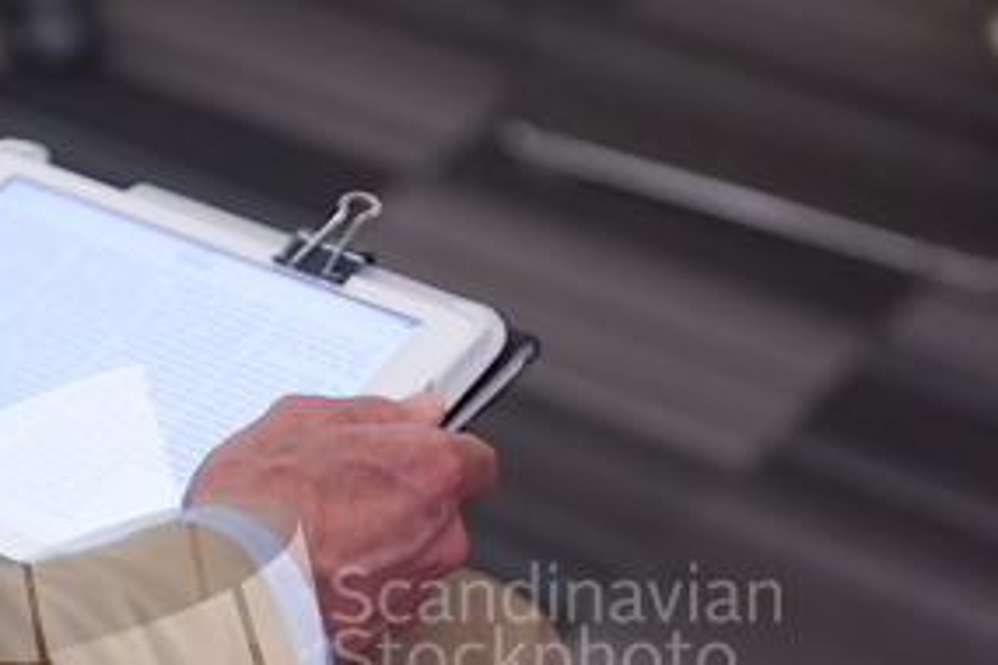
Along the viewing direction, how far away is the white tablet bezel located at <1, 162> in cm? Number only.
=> 103.3
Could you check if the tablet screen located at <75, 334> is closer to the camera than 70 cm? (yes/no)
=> no
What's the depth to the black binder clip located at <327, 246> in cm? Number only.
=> 98.1
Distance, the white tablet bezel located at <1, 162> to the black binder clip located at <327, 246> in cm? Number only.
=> 15.1
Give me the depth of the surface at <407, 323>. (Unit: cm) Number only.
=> 95.6
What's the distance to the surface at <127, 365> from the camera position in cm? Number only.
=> 95.4
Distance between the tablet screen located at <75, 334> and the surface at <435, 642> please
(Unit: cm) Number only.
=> 19.0
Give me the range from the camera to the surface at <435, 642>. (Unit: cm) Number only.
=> 100.6
